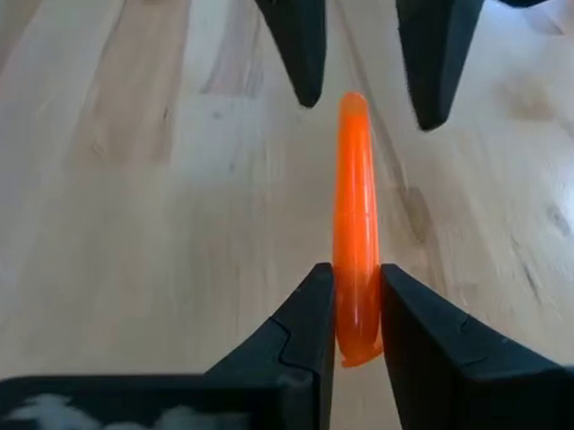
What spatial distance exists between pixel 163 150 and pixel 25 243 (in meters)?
0.065

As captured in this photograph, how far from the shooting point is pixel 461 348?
0.206ft

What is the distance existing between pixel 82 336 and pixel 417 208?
136mm

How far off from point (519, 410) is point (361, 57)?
0.776ft

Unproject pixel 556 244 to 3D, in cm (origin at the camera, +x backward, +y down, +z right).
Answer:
(-17.0, 1.3, 11.6)

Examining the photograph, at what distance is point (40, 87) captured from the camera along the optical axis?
21.4cm

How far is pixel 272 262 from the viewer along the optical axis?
160 mm

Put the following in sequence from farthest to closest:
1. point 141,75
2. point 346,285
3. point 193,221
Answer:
point 141,75 → point 193,221 → point 346,285

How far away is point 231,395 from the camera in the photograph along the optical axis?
0.035m

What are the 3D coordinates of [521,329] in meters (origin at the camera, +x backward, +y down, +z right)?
(-0.147, 0.042, 0.087)

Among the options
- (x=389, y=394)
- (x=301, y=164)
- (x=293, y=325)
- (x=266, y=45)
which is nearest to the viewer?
(x=293, y=325)

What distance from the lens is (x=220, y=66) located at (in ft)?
0.769

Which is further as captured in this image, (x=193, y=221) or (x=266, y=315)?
(x=193, y=221)

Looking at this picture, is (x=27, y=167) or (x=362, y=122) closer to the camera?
(x=362, y=122)

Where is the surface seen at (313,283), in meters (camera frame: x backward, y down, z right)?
(-0.091, 0.015, 0.006)

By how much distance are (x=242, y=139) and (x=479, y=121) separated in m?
0.128

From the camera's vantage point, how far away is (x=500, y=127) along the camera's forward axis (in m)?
0.216

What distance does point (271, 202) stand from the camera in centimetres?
17.7

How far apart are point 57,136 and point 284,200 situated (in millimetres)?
106

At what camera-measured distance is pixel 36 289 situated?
150 mm

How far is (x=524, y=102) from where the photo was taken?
0.760 ft

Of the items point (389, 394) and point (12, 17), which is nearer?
point (389, 394)
